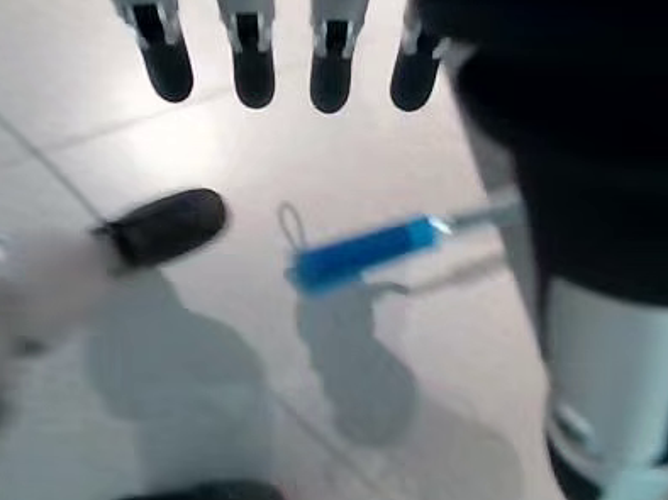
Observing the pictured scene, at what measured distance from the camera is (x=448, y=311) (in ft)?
2.051

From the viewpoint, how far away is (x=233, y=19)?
0.163m

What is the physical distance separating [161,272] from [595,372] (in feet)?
1.634

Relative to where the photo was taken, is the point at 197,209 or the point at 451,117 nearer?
the point at 197,209

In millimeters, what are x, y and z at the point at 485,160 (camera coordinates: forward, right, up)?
(640, 176, 105)

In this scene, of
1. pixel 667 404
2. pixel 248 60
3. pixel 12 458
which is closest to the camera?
pixel 667 404

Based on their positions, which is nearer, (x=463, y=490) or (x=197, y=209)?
(x=197, y=209)

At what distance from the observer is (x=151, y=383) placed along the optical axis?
0.563m

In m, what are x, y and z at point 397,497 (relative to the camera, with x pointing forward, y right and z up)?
(0.606, 0.073, -0.289)

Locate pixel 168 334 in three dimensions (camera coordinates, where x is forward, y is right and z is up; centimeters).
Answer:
(56.8, -18.3, -9.3)

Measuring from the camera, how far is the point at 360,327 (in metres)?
0.605

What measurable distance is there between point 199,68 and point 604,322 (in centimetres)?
54.8

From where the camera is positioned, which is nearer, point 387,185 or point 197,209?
point 197,209

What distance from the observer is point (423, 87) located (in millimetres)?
194

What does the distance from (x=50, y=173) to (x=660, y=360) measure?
1.895 feet

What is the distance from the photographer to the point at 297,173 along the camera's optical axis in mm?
602

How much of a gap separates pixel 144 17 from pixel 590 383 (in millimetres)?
157

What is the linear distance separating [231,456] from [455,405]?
0.872 ft

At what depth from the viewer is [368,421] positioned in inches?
23.73

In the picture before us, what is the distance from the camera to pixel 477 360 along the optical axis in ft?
2.065

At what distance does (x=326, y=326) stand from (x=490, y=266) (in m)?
0.208

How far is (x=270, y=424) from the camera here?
58.3cm

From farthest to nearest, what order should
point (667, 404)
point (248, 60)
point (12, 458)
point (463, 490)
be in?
point (463, 490) > point (12, 458) > point (248, 60) > point (667, 404)
